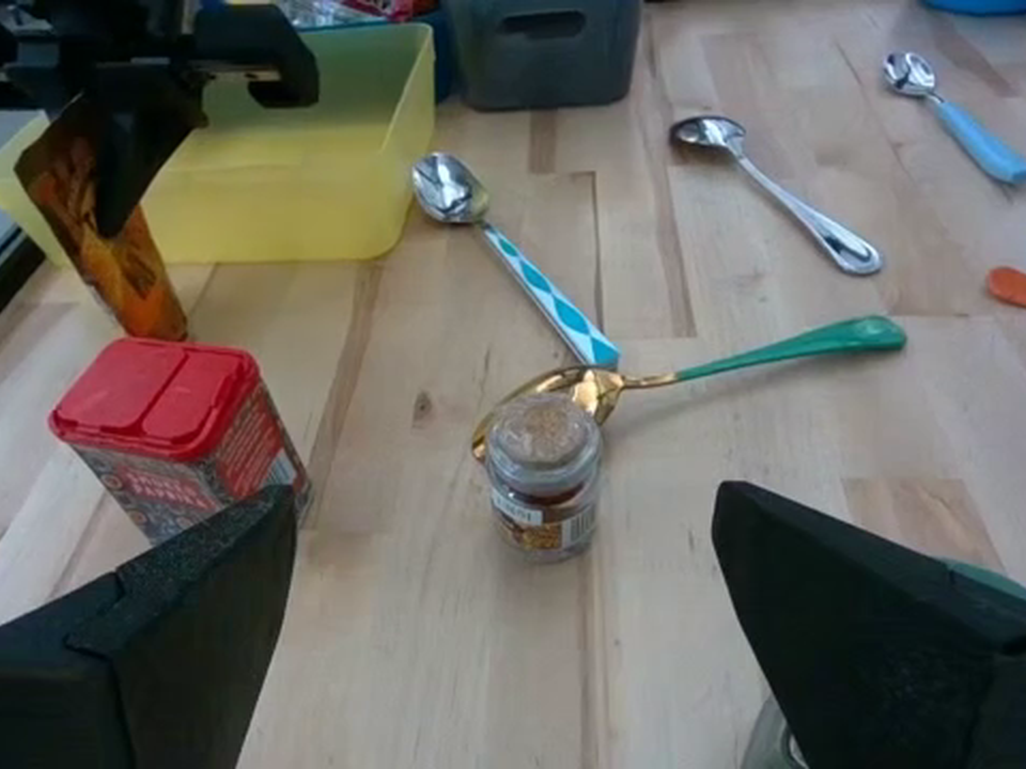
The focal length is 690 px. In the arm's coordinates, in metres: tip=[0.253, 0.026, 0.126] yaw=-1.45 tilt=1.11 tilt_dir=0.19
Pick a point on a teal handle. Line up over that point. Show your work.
Teal handle: pixel (862, 334)
Going straight down, the gripper lands at: (543, 767)
Error right in the picture ≈ 0.156 m
Error up in the picture ≈ 0.164 m
Picture right, in the arm's axes = (cos(yaw), sin(yaw)) = (cos(-1.45), sin(-1.45)) = (0.121, -0.993)
Picture up, in the arm's axes = (-sin(yaw), cos(yaw)) = (0.993, 0.121)
Move = error right × picture right + error up × picture up = 0.156 × (0.121, -0.993) + 0.164 × (0.993, 0.121) = (0.182, -0.135) m
Goal = tip + move = (0.253, 0.026) + (0.182, -0.135) = (0.435, -0.109) m
Distance to move = √(0.182² + (-0.135)²) = 0.227 m
Lined up before the move (within 0.02 m)? 0.227 ≥ 0.02, so no
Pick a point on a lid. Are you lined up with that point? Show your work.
Lid: pixel (150, 402)
Going straight down, the gripper lands at: (543, 767)
Error right in the picture ≈ -0.118 m
Error up in the picture ≈ 0.094 m
Picture right, in the arm's axes = (cos(yaw), sin(yaw)) = (cos(-1.45), sin(-1.45)) = (0.121, -0.993)
Picture up, in the arm's axes = (-sin(yaw), cos(yaw)) = (0.993, 0.121)
Move = error right × picture right + error up × picture up = -0.118 × (0.121, -0.993) + 0.094 × (0.993, 0.121) = (0.079, 0.129) m
Goal = tip + move = (0.253, 0.026) + (0.079, 0.129) = (0.332, 0.155) m
Distance to move = √(0.079² + 0.129²) = 0.151 m
Lined up (within 0.02 m)? 0.151 ≥ 0.02, so no
